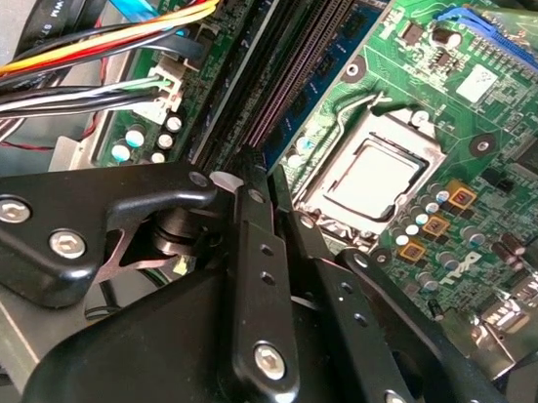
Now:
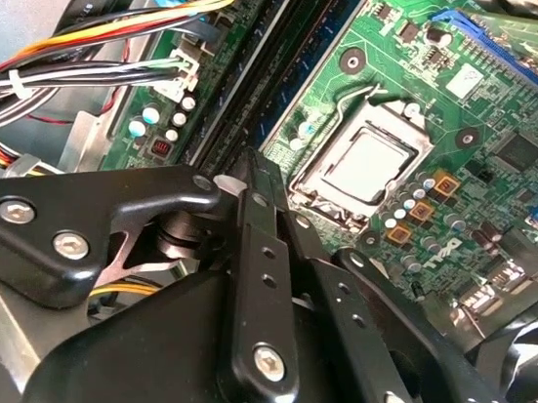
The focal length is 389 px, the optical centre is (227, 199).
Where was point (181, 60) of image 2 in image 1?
[160, 78]
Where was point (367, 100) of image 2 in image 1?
[370, 109]
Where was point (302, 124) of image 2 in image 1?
[300, 139]
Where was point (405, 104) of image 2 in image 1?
[412, 113]
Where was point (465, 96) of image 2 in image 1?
[478, 100]
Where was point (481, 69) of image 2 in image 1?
[495, 70]
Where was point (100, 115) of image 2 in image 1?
[82, 140]
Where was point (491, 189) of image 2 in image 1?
[511, 198]
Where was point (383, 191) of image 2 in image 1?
[392, 207]
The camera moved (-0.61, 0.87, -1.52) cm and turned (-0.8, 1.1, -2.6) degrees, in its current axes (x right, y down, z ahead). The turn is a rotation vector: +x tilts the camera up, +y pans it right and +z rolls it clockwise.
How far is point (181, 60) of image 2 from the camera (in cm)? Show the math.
Match in image 1: (160, 78)
Lens distortion: small
With the camera's turn undone = (160, 78) rotated by (0.8, -1.1, 2.6) degrees = (158, 68)
Parallax in x = 158 − 181 = -23 px
Pixels from centre = 158 − 227 = -69 px
Depth = (focal length × move right − pixels from centre × move ahead) / parallax = (389 × (-0.61) − (-69) × (-1.52)) / (-23) = (-237.29 − 104.88) / (-23) = -342.17 / (-23) = 14.9 cm
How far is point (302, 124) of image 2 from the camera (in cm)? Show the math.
Match in image 1: (300, 139)
Lens distortion: small
With the camera's turn undone = (300, 139) rotated by (0.8, -1.1, 2.6) degrees = (295, 137)
Parallax in y = 137 − 124 = 13 px
Pixels from centre = 137 − 199 = -62 px
Depth = (focal length × move down − pixels from centre × move ahead) / parallax = (389 × 0.87 − (-62) × (-1.52)) / 13 = (338.43 − 94.24) / 13 = 244.19 / 13 = 18.8 cm
